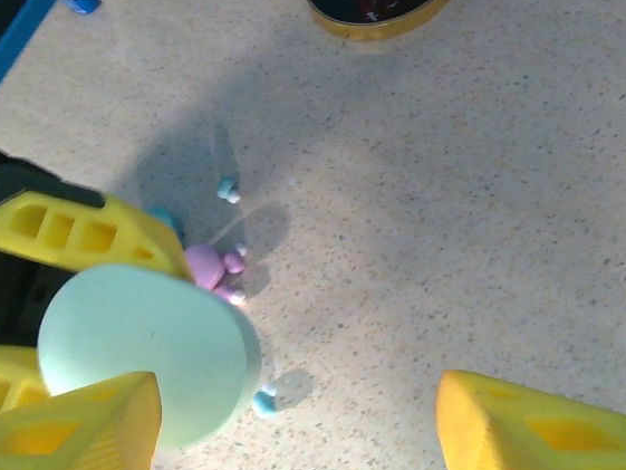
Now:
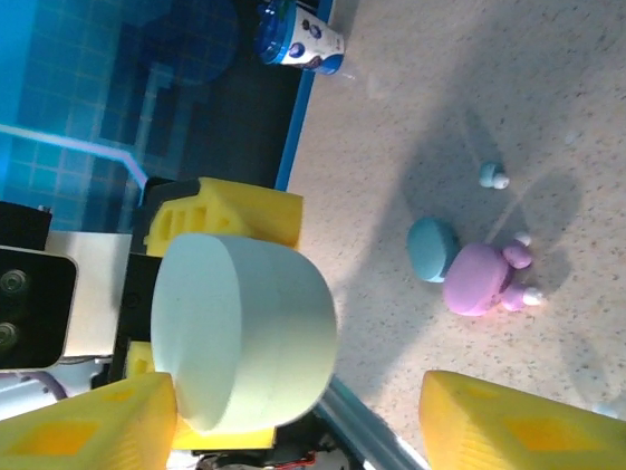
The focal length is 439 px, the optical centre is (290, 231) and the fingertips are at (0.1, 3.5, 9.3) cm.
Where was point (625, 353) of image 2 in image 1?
[290, 348]
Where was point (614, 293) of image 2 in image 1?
[293, 304]
